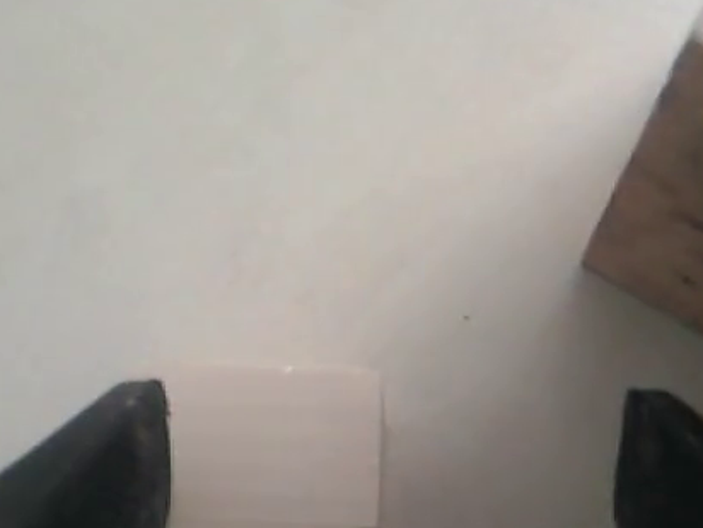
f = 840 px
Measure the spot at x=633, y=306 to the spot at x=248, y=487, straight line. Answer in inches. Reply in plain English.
The estimated distance from the spot at x=248, y=487 to the spot at x=633, y=306 is 3.6 in.

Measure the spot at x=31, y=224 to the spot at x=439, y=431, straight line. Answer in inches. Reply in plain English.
The estimated distance from the spot at x=439, y=431 to the spot at x=31, y=224 is 4.0 in.

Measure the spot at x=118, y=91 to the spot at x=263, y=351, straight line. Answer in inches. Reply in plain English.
The estimated distance from the spot at x=263, y=351 to the spot at x=118, y=91 is 3.0 in.

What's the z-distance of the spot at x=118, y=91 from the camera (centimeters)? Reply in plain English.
The spot at x=118, y=91 has a depth from the camera of 20.8 cm.

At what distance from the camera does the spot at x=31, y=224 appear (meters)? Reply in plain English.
The spot at x=31, y=224 has a depth from the camera of 0.195 m.

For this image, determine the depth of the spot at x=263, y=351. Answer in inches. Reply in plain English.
Seen from the camera, the spot at x=263, y=351 lies at a depth of 7.1 in.

